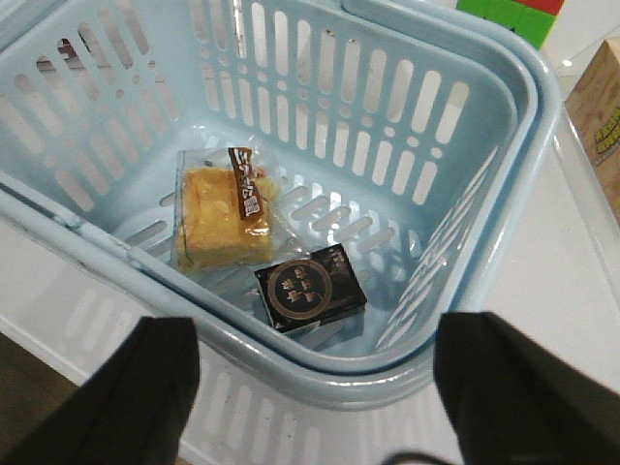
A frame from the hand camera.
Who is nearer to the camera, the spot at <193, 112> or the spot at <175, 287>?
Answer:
the spot at <175, 287>
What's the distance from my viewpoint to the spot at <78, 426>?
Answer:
roughly 7cm
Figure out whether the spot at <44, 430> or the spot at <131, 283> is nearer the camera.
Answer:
the spot at <44, 430>
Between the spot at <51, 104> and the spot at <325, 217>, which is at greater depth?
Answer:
the spot at <325, 217>
